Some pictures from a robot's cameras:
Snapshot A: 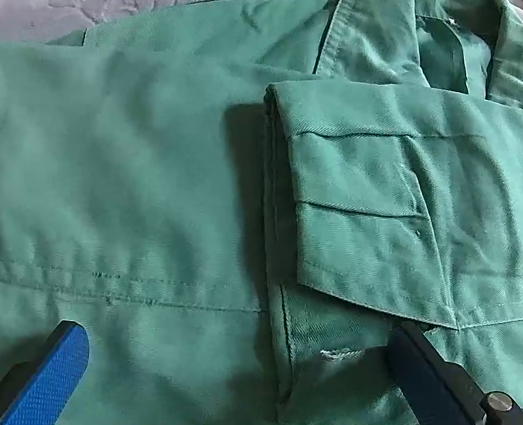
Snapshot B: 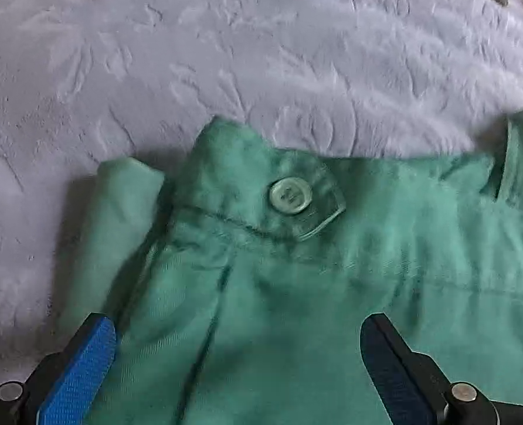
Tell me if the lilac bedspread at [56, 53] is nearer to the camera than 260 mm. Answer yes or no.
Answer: yes
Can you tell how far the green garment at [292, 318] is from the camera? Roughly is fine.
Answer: It's about 133 mm away.
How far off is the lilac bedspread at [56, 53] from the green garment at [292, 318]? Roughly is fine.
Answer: Around 181 mm, point to point.
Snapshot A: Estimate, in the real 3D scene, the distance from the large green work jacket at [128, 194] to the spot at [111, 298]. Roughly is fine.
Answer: I'd say 38 mm.
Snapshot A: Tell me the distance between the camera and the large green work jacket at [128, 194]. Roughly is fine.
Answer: 126 mm from the camera.
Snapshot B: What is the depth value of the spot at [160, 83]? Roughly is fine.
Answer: Looks like 171 mm.
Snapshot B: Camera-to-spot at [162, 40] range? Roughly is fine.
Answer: 182 mm from the camera.
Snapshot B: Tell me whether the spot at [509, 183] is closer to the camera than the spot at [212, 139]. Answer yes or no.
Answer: no
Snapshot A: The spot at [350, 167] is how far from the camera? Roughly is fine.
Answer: That's 136 mm.
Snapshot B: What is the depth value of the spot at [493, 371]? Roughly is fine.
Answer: 136 mm or so.
